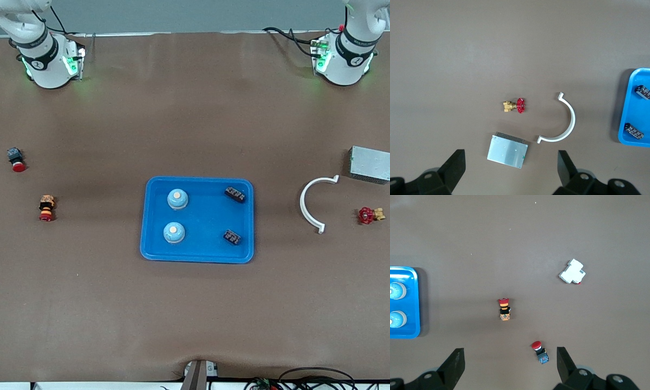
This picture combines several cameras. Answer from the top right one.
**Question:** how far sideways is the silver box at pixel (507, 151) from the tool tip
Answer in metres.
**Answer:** Approximately 0.040 m left.

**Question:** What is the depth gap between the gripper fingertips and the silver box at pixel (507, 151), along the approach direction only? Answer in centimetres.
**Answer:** Estimated 38.2 cm.

